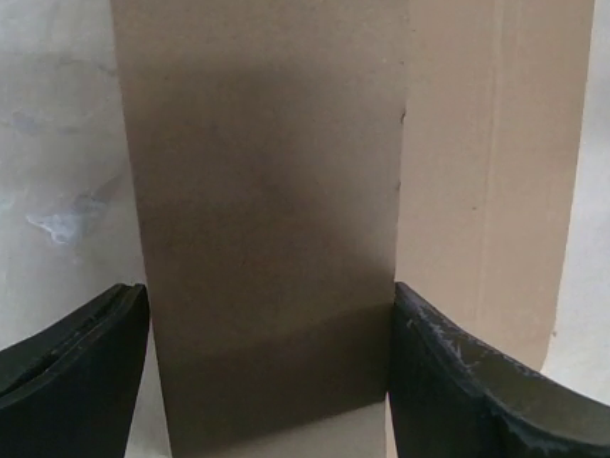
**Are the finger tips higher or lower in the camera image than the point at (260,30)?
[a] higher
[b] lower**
[b]

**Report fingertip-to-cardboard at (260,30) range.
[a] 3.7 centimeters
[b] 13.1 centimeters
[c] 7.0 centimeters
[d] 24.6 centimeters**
[c]

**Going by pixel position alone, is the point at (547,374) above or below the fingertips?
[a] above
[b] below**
[b]

